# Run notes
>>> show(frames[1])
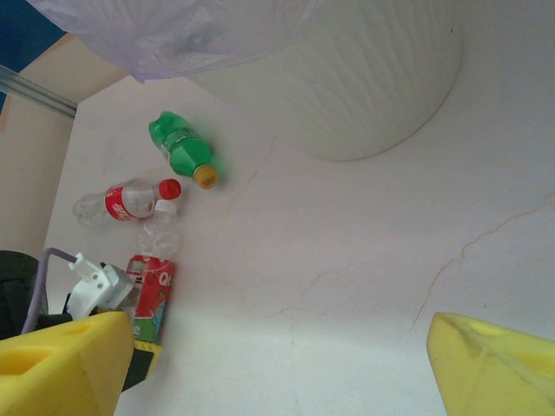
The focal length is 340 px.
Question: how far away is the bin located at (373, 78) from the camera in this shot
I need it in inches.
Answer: In this image, the depth of the bin located at (373, 78) is roughly 9.7 in.

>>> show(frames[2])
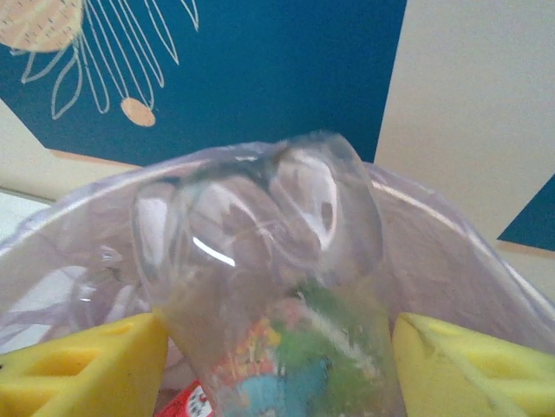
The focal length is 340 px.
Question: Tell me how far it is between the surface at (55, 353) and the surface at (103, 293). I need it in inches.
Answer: Measured in 3D, the distance from the surface at (55, 353) to the surface at (103, 293) is 4.1 in.

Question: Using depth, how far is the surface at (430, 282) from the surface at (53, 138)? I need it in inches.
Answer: The vector from the surface at (430, 282) to the surface at (53, 138) has a length of 17.7 in.

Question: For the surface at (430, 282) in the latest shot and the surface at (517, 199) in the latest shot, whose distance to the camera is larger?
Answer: From the camera's viewpoint, the farther of the surface at (430, 282) in the latest shot and the surface at (517, 199) in the latest shot is the surface at (517, 199) in the latest shot.

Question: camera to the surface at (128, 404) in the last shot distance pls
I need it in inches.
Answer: The surface at (128, 404) in the last shot is at a depth of 2.9 in.

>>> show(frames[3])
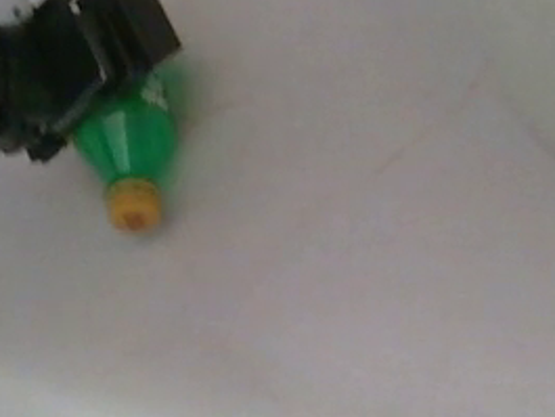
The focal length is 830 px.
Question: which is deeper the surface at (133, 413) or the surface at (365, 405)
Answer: Of the surface at (133, 413) and the surface at (365, 405), the one sitting further away is the surface at (133, 413).

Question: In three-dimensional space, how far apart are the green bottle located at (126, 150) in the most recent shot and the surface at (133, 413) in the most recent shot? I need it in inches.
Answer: The real-world distance between the green bottle located at (126, 150) in the most recent shot and the surface at (133, 413) in the most recent shot is approximately 6.0 in.

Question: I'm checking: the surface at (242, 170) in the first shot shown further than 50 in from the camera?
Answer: No

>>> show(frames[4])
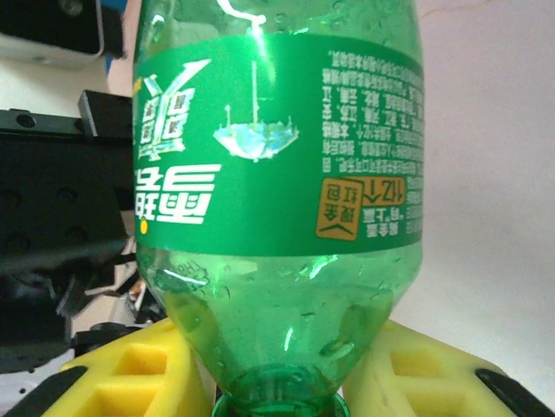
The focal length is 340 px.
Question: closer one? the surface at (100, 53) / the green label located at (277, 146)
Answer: In the comparison between the surface at (100, 53) and the green label located at (277, 146), the closer to the camera is the green label located at (277, 146).

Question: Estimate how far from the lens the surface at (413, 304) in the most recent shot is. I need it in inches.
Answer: The scene depth at the surface at (413, 304) in the most recent shot is 9.8 in.

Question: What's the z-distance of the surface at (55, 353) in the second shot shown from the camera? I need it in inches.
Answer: Seen from the camera, the surface at (55, 353) in the second shot shown lies at a depth of 2.8 in.

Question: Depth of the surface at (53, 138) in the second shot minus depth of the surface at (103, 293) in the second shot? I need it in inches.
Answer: The surface at (53, 138) in the second shot is farther from the camera than the surface at (103, 293) in the second shot by 9.9 in.

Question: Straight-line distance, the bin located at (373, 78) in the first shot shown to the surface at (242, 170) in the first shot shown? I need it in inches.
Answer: The direct distance between the bin located at (373, 78) in the first shot shown and the surface at (242, 170) in the first shot shown works out to 10.0 in.

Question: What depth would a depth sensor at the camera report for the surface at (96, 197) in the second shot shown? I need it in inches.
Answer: In camera coordinates, the surface at (96, 197) in the second shot shown has a depth of 6.4 in.

